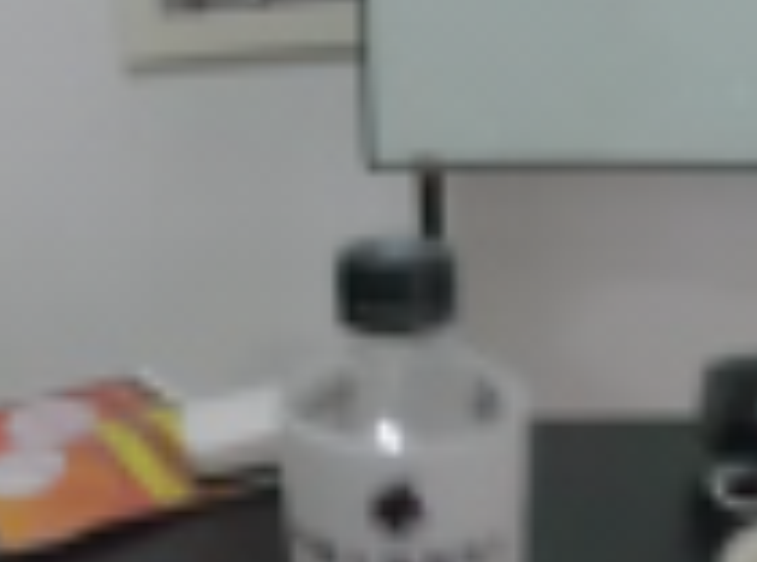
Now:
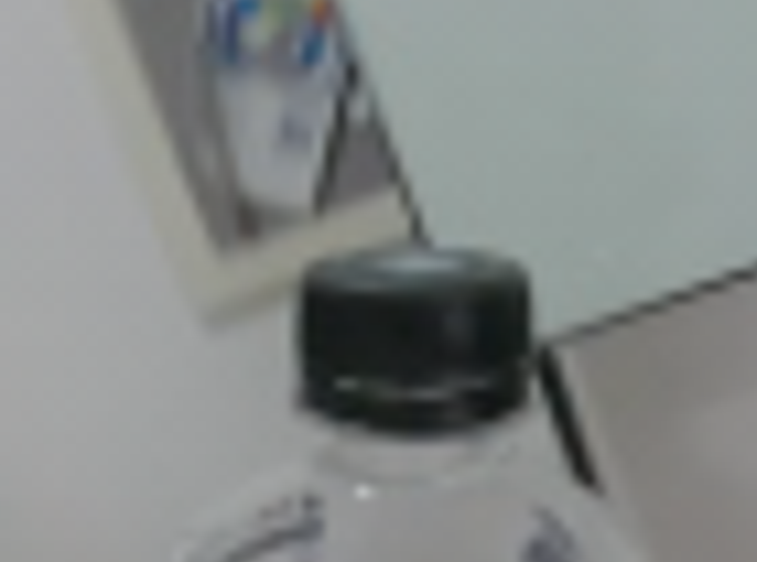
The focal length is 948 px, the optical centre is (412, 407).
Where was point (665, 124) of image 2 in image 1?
[609, 19]
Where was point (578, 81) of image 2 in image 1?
out of view
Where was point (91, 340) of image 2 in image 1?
[17, 61]
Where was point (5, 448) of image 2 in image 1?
out of view
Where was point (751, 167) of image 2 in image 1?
[670, 80]
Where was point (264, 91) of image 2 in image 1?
out of view
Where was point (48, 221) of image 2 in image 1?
out of view
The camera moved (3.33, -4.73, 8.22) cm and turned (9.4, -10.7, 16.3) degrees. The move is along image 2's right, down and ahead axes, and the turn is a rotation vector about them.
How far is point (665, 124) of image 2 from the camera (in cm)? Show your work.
Same point in image 1: (609, 19)
Lens distortion: too large to triangulate
Depth by eye ≈ 69.6 cm
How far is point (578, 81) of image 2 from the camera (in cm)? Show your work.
Same point in image 1: out of view, so can't triangulate
Depth by eye ≈ 70.1 cm
